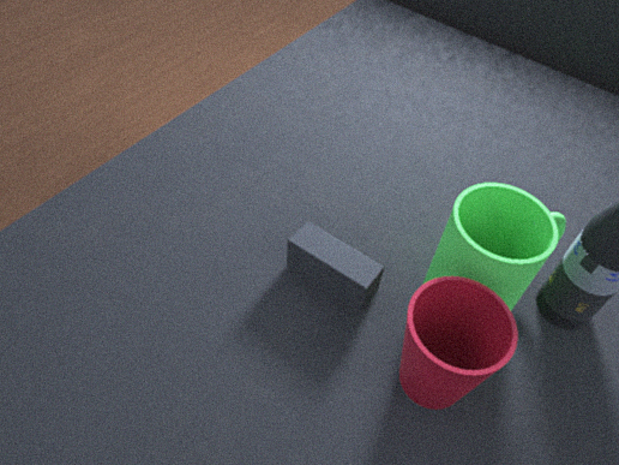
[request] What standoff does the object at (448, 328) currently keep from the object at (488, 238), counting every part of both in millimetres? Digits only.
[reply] 9
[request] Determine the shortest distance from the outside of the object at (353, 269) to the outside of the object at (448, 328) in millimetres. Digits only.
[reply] 44
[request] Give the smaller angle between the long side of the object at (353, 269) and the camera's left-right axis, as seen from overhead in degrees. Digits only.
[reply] 36
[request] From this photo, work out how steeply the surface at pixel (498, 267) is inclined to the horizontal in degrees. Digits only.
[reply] 89
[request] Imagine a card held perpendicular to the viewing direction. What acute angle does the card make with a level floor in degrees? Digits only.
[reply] 39
